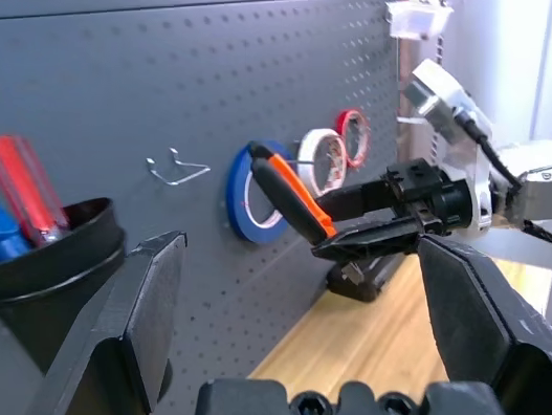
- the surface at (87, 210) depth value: 257 millimeters
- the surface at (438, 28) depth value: 695 millimeters
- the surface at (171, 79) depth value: 356 millimeters
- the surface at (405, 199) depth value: 328 millimeters
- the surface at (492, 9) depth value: 829 millimeters
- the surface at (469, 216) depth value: 315 millimeters
